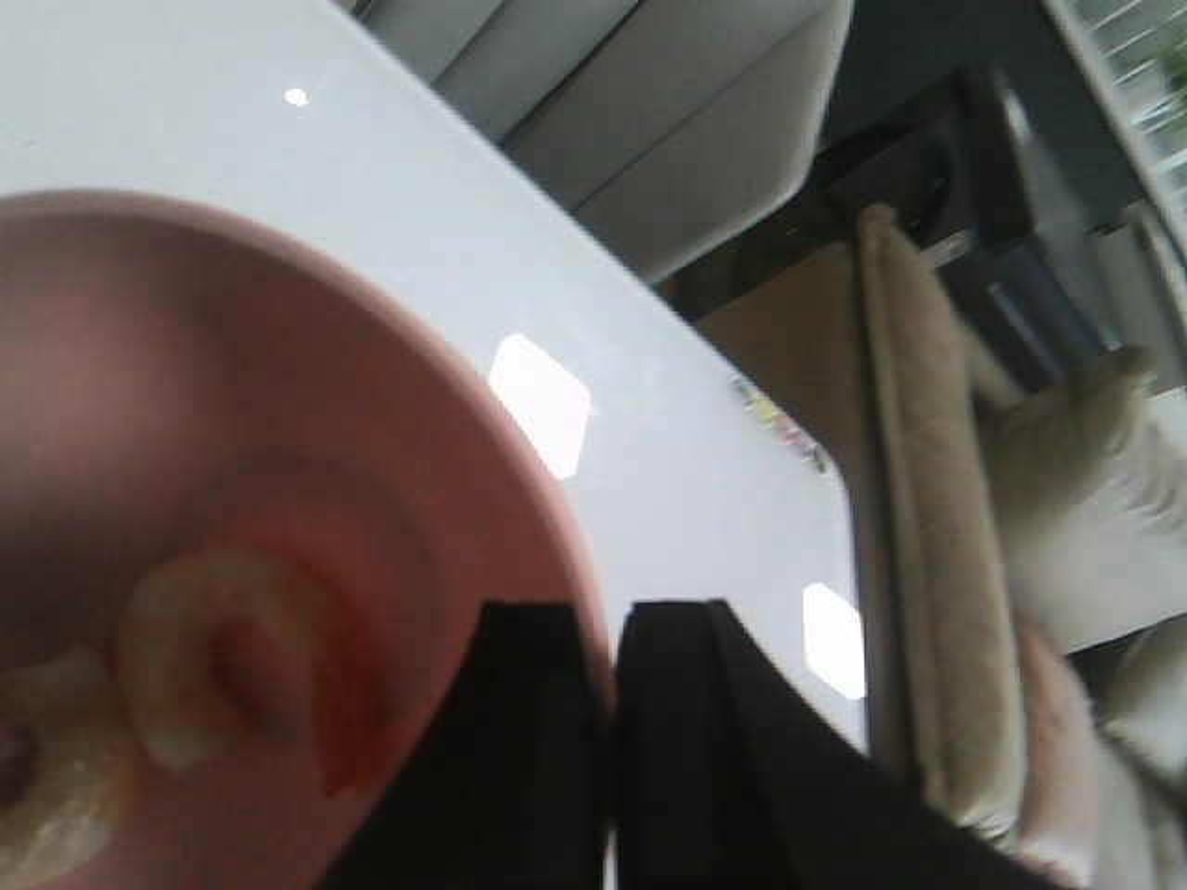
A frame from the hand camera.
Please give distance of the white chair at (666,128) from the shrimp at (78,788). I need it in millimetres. Approx. 988 mm.
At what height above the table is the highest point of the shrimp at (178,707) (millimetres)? Approx. 191 mm.
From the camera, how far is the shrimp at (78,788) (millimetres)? Approx. 161 mm.
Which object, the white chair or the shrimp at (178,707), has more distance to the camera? The white chair.
